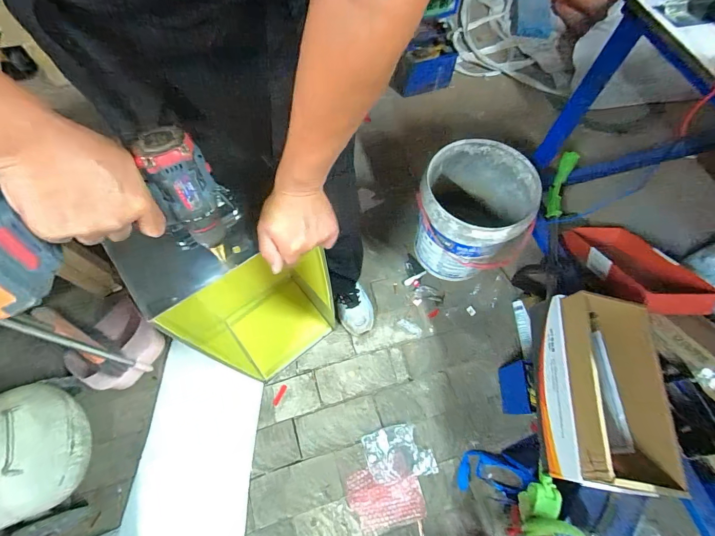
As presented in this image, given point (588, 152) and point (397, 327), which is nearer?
point (397, 327)

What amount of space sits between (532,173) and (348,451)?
92.8 centimetres

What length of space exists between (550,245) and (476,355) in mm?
421

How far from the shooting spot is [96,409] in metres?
0.995

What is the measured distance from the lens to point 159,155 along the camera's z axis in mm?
331

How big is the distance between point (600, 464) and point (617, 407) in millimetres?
212

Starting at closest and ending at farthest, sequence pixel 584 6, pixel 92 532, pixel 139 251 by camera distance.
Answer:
pixel 139 251
pixel 92 532
pixel 584 6

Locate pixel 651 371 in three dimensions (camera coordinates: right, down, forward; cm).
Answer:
(65.0, 22.9, 76.9)

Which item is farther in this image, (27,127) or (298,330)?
(298,330)

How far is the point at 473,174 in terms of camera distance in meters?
1.120

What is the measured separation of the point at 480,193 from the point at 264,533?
1160 mm

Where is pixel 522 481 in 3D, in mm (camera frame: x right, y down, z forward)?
(442, 573, 932)

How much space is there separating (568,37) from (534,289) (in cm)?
141.0

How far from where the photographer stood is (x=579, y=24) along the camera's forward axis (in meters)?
1.653

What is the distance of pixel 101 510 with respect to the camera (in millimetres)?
906

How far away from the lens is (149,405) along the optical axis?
1019 millimetres

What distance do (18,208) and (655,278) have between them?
1479mm

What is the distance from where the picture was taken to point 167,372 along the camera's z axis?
1067 mm

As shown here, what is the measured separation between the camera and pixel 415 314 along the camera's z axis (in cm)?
114.7

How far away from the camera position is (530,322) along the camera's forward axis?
3.524 ft

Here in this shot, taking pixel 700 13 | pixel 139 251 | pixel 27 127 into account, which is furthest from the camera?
pixel 700 13

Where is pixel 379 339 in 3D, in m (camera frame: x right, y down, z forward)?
(0.069, 0.228, 1.109)

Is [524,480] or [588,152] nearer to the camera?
[524,480]
